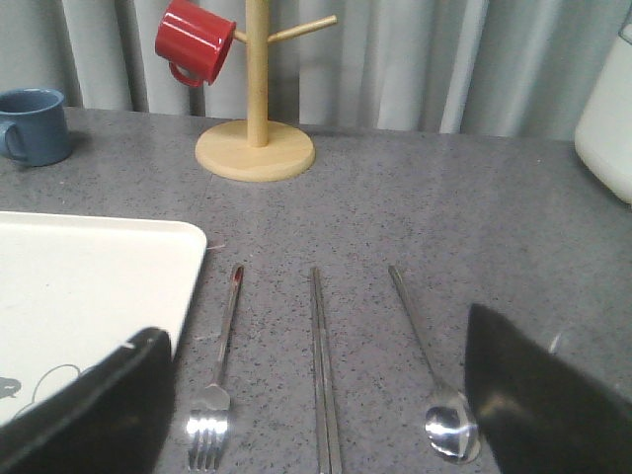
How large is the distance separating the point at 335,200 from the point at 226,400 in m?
0.277

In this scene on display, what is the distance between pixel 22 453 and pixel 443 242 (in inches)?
18.04

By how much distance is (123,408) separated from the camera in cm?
8.9

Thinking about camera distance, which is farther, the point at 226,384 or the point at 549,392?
the point at 226,384

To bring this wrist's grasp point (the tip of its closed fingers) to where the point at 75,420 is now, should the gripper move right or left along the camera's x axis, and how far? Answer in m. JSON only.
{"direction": "left", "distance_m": 0.040}

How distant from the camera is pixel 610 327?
409 millimetres

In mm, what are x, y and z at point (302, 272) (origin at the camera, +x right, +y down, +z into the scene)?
(-9, 42, 441)

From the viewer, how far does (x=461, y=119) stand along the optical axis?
70.8 centimetres

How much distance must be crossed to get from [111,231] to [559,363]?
44.6 cm

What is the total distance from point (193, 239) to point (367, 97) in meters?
0.364

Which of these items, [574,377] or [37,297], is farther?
[37,297]

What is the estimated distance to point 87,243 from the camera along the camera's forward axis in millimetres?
452

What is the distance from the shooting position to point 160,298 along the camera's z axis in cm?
40.1

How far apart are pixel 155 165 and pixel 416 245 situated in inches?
12.56

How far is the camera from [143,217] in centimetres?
49.3

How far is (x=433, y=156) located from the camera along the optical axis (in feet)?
2.109

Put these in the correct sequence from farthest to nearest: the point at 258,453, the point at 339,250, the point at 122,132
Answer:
1. the point at 122,132
2. the point at 339,250
3. the point at 258,453

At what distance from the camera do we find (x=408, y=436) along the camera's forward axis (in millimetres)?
318

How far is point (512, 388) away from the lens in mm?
94

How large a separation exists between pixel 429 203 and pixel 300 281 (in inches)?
7.82

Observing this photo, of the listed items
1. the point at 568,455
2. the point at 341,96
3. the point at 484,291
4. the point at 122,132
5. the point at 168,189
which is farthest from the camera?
the point at 341,96

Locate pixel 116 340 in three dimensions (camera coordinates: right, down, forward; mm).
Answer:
(-147, 86, 365)

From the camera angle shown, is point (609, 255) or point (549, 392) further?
point (609, 255)

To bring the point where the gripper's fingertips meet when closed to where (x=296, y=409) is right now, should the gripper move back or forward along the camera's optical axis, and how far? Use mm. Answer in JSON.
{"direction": "forward", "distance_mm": 212}

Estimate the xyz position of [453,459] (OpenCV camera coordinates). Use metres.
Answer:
(0.088, 0.147, 0.308)

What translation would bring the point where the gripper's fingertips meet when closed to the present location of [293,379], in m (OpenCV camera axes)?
(-0.017, 0.078, 0.231)

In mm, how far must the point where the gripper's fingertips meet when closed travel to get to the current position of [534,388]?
47
